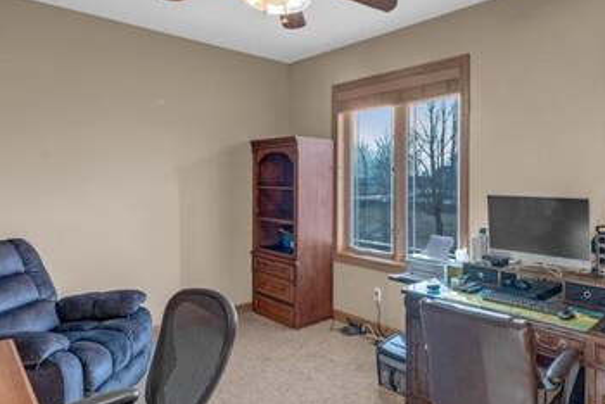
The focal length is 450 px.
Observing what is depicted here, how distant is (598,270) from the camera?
7.46 ft

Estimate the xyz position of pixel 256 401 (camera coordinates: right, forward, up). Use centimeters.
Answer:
(-25, 301, -126)

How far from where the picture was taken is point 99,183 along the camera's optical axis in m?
4.03

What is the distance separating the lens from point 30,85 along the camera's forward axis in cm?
370

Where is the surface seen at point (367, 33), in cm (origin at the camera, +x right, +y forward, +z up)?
(59, 389, 148)

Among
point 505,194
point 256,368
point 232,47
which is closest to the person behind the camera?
point 505,194

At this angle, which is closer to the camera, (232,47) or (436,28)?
(436,28)

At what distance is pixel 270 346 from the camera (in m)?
3.89

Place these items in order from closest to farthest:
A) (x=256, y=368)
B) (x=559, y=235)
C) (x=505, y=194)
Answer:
(x=559, y=235)
(x=505, y=194)
(x=256, y=368)

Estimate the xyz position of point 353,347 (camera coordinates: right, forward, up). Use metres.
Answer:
(0.45, 3.74, -1.19)

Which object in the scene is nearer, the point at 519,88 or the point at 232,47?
the point at 519,88

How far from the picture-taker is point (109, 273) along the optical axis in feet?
13.4

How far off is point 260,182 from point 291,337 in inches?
62.8

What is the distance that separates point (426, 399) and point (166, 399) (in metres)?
1.60

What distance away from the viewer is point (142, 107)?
4.19 m

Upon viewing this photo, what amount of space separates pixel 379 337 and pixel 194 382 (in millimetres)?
2580

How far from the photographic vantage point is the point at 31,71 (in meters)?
3.70

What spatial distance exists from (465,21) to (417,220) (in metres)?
1.65

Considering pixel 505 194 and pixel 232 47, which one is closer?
pixel 505 194

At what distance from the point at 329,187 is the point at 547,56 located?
91.3 inches

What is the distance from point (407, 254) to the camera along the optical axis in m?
3.85

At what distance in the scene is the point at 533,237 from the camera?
2574 millimetres

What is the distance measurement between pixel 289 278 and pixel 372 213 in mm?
978
